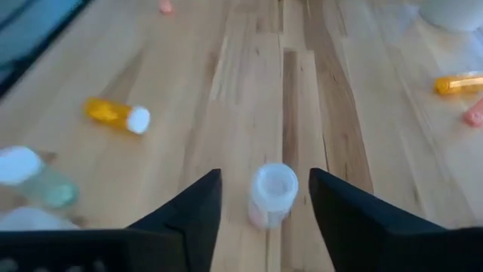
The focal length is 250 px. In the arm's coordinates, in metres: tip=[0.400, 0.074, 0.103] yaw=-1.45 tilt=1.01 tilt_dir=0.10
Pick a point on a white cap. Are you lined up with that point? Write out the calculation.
White cap: pixel (272, 194)
Spot straight below the gripper: (254, 243)
Offset right in the picture ≈ 0.009 m
Offset up in the picture ≈ 0.016 m
Picture right, in the arm's axes = (cos(yaw), sin(yaw)) = (cos(-1.45), sin(-1.45)) = (0.121, -0.993)
Picture up, in the arm's axes = (-sin(yaw), cos(yaw)) = (0.993, 0.121)
Move = offset right * picture right + offset up * picture up = 0.009 * (0.121, -0.993) + 0.016 * (0.993, 0.121) = (0.017, -0.007) m
New position = tip + move = (0.400, 0.074) + (0.017, -0.007) = (0.417, 0.067) m
Distance to move = sqrt(0.017^2 + (-0.007)^2) = 0.018 m
Lined up (within 0.02 m)? 0.018 < 0.02, so yes
